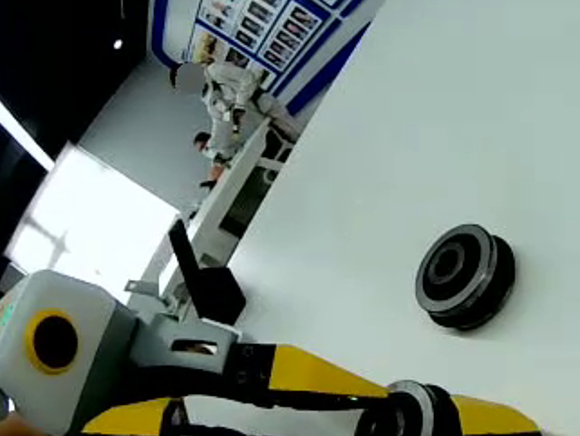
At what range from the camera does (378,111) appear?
1.363 ft

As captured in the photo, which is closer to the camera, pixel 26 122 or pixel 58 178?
pixel 26 122

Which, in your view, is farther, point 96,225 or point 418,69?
point 96,225

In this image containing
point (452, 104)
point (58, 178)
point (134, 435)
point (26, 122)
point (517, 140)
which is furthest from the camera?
point (58, 178)

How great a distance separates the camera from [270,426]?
230 mm

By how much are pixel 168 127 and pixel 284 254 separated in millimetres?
4133

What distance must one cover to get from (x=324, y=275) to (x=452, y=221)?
0.426 ft

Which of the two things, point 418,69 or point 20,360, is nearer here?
point 20,360

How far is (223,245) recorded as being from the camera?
3228 mm

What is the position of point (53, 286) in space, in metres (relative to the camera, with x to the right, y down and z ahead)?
(-0.102, 0.029, 0.140)

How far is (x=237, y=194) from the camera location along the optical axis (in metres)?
2.24

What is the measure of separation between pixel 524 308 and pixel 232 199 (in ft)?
6.38

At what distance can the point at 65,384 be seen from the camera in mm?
129

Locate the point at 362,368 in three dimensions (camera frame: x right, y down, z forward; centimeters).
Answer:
(3.7, 7.8, 18.7)

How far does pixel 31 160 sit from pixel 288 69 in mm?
2829

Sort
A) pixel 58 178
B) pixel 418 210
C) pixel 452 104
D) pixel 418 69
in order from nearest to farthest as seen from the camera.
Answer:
pixel 418 210 < pixel 452 104 < pixel 418 69 < pixel 58 178

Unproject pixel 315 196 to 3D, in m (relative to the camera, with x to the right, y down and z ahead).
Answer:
(0.029, -0.025, 0.446)

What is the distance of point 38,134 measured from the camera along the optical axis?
332.7 cm

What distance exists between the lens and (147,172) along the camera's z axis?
13.244ft

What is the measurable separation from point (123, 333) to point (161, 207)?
160.66 inches

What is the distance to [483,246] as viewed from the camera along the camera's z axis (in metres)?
0.13

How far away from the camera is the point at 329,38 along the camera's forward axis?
2819mm

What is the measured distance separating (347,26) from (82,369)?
294.7cm
